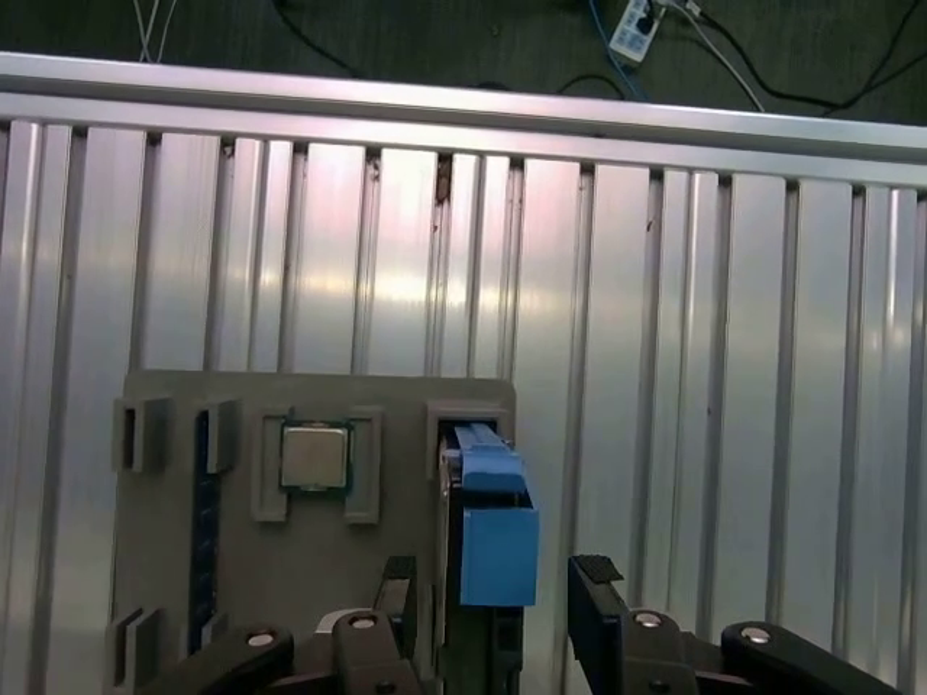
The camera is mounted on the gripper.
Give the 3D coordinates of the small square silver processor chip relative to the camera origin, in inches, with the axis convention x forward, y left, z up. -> 11.4, 2.9, -2.0
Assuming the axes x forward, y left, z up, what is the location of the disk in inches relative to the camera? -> 6.1, -0.3, -1.4
